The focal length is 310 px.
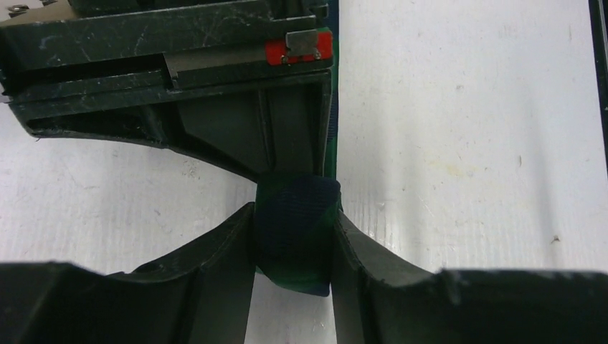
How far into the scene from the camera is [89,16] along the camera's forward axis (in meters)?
0.076

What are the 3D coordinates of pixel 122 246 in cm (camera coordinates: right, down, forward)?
(-9.6, 3.8, 16.5)

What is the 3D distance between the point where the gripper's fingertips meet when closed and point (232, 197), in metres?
0.041

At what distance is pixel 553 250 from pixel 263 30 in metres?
0.203

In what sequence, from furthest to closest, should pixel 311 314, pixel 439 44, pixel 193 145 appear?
pixel 439 44
pixel 311 314
pixel 193 145

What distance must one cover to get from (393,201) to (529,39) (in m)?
0.143

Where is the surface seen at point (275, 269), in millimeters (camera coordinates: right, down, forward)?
(-11, 39, 129)

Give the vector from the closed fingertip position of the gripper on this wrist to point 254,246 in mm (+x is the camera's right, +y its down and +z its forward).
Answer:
(-15, 12, -20)

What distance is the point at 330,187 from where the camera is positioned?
133 mm

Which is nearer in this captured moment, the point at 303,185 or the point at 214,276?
the point at 214,276

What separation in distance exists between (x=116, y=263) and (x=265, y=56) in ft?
0.460

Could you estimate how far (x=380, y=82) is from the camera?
0.622 ft

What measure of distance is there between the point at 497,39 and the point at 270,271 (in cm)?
20.3

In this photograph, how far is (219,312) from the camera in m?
0.081

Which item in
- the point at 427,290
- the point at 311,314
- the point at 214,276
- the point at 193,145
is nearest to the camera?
the point at 427,290

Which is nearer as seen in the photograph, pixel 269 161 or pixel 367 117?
pixel 269 161

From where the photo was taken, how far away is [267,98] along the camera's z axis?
11.4 cm

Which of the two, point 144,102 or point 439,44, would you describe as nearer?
point 144,102

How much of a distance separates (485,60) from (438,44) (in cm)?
3.2

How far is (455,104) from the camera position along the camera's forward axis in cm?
19.0

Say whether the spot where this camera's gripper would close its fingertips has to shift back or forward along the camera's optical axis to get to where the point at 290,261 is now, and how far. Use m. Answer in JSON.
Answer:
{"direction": "back", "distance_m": 0.022}

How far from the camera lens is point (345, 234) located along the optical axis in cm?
10.3

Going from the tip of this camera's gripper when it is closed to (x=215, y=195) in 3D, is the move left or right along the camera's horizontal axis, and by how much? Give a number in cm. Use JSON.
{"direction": "left", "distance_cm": 4.3}

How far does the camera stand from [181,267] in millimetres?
74

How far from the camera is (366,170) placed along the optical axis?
0.591ft

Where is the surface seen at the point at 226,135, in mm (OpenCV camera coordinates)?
(-30, -16, 122)

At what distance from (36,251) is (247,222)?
130mm
